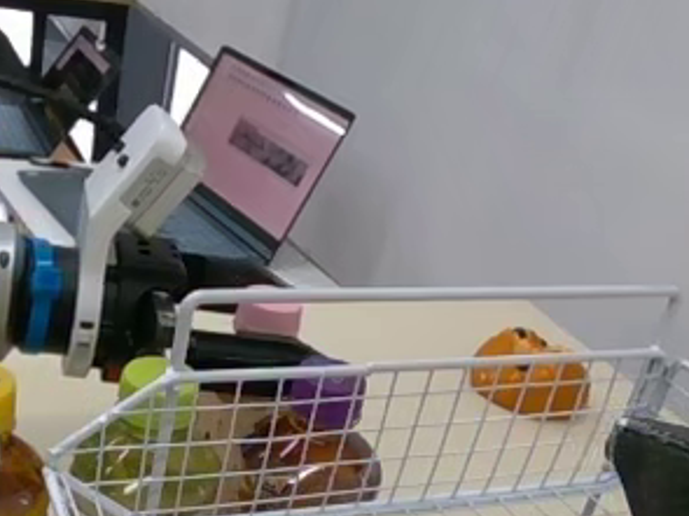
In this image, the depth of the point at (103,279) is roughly 36.2 centimetres.
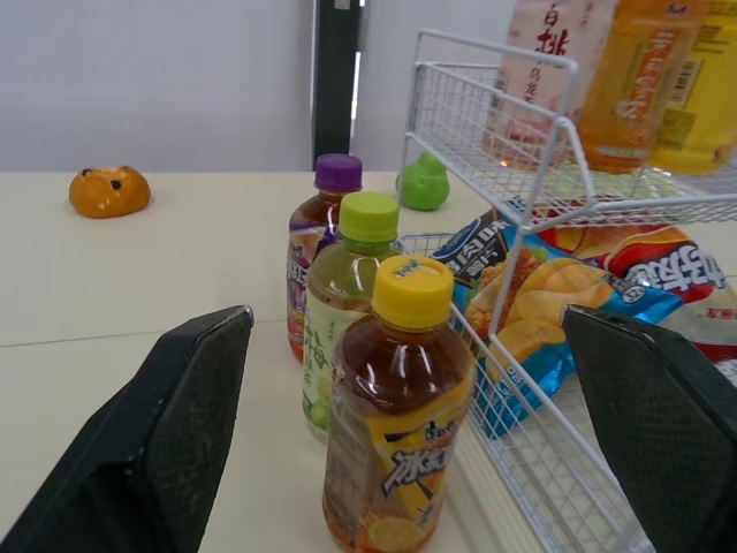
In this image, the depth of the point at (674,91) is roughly 31.9 centimetres.
